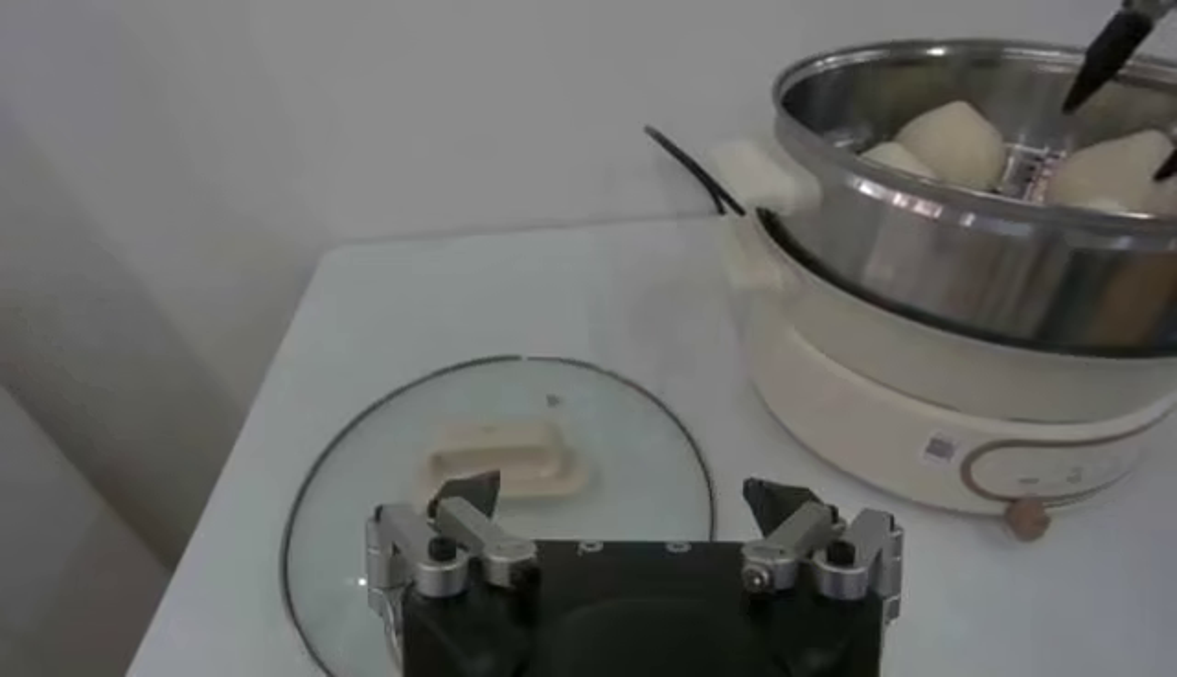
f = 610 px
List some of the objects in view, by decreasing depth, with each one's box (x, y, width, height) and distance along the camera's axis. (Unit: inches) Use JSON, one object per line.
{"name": "glass pot lid", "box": [280, 357, 434, 320], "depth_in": 16.7}
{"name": "white steamed bun", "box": [896, 101, 110, 90], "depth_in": 16.1}
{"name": "white steamed bun", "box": [861, 142, 75, 36], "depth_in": 15.1}
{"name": "white steamed bun", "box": [1045, 131, 132, 82], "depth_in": 14.9}
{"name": "white electric cooker", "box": [714, 142, 463, 371], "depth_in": 14.1}
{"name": "metal steamer pot", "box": [765, 40, 412, 319], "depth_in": 11.4}

